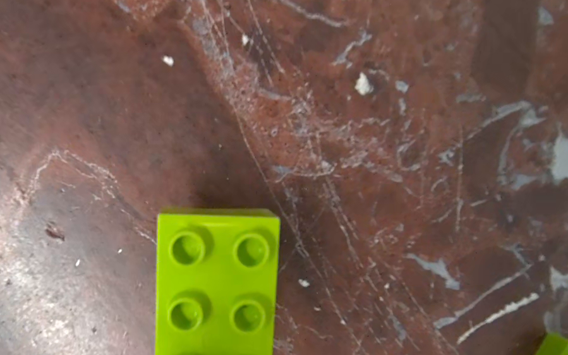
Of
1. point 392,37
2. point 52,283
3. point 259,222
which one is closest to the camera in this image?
point 259,222

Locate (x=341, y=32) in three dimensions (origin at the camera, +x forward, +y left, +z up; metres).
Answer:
(0.151, -0.017, 0.043)

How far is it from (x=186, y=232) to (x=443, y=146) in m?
0.10

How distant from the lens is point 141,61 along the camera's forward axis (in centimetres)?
13.8

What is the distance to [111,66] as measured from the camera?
0.14 meters

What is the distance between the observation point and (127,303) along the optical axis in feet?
0.46

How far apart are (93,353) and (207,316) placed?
64 mm

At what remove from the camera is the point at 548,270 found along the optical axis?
0.562 ft

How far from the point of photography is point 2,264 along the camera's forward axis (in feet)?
0.43

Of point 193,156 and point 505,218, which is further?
point 505,218

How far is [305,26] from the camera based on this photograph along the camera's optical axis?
0.488 ft

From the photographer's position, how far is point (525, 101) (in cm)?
16.5

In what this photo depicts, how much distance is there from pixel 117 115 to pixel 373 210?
93 mm

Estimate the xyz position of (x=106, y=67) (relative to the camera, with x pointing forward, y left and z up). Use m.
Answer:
(0.136, 0.059, 0.034)

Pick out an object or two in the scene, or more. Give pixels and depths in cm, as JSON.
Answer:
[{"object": "long lime-green brick", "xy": [217, 304], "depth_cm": 10.7}]

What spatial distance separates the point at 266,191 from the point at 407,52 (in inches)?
2.44

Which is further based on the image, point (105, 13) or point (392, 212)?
point (392, 212)

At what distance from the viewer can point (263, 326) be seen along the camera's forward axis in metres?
0.11
